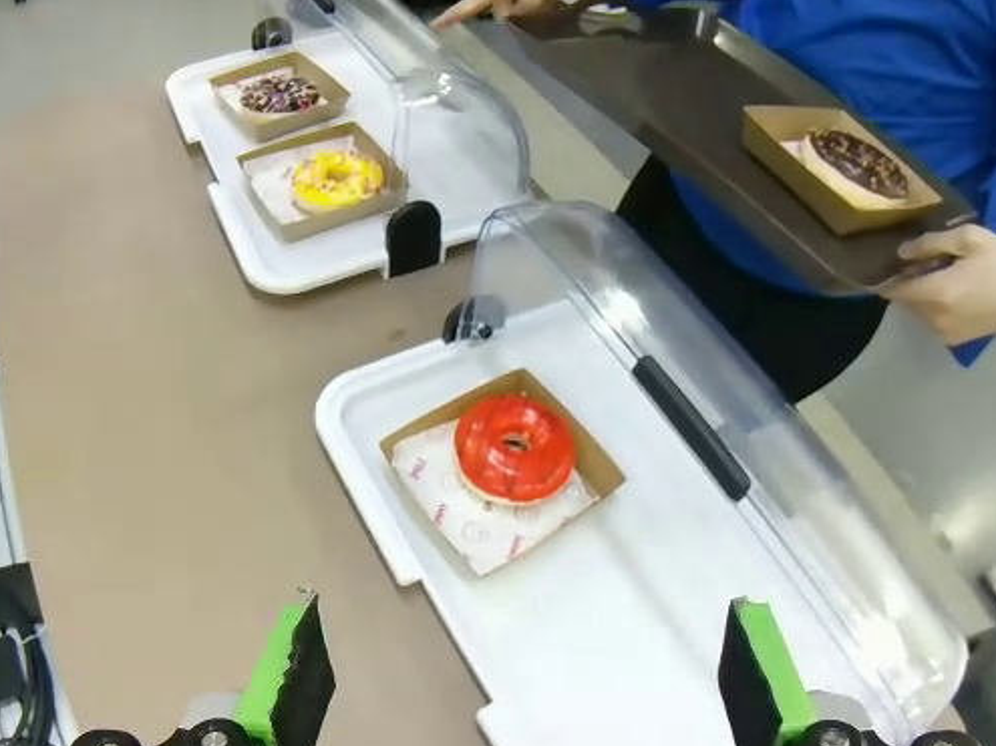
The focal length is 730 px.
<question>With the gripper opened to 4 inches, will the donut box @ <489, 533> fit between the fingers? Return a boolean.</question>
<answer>False</answer>
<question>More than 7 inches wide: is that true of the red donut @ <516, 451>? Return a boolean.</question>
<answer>False</answer>
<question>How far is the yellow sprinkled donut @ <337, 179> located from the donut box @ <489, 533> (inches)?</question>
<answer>15.8</answer>
